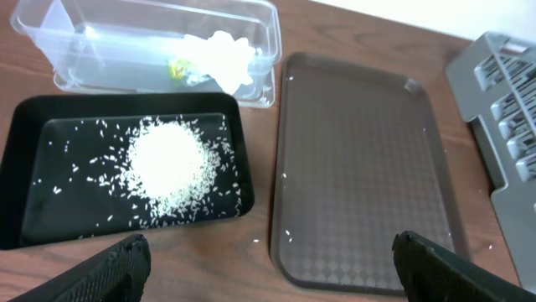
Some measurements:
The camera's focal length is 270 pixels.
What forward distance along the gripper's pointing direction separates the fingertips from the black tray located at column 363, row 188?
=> Approx. 0.282m
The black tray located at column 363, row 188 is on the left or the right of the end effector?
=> Right
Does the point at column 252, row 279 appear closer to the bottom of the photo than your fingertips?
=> Yes
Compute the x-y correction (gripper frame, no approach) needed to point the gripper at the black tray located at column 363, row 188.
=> Right by 0.145m; down by 0.164m
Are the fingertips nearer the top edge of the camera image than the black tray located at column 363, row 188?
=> No
